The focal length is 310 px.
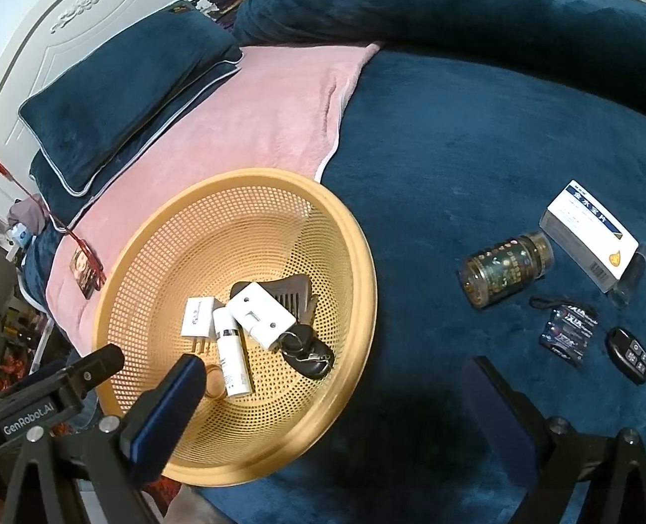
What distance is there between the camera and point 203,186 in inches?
11.51

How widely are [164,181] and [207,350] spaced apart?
0.371 meters

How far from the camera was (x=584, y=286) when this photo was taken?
0.221m

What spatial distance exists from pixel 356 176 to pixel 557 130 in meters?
0.316

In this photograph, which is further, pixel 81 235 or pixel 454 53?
pixel 81 235

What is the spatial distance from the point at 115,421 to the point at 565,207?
1.184 ft

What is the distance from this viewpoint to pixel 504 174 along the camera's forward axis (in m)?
0.311

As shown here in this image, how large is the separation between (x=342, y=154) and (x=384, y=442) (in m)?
0.353

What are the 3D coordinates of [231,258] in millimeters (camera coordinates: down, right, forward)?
(-5, -109, 357)

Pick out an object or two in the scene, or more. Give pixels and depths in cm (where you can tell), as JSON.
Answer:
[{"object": "dark pill bottle", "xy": [507, 268], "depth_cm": 21.8}, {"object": "black car key", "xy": [629, 355]}, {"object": "battery pack", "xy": [569, 330], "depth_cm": 20.0}, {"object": "heaped blue duvet", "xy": [484, 9]}, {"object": "white box", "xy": [589, 236], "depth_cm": 21.2}, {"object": "black key fob", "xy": [310, 350], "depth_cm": 26.7}]

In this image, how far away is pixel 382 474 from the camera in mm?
205

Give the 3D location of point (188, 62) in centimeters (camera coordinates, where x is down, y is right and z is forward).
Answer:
(-53.2, -35.4, 62.6)

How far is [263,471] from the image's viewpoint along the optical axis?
151 millimetres

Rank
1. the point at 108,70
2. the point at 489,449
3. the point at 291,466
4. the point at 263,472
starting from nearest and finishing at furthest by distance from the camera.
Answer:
the point at 263,472 → the point at 489,449 → the point at 291,466 → the point at 108,70

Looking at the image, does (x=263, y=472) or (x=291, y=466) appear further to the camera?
(x=291, y=466)

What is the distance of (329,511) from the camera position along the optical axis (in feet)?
0.649

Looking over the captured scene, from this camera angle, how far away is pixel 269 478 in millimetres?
228

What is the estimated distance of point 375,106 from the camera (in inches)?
17.75
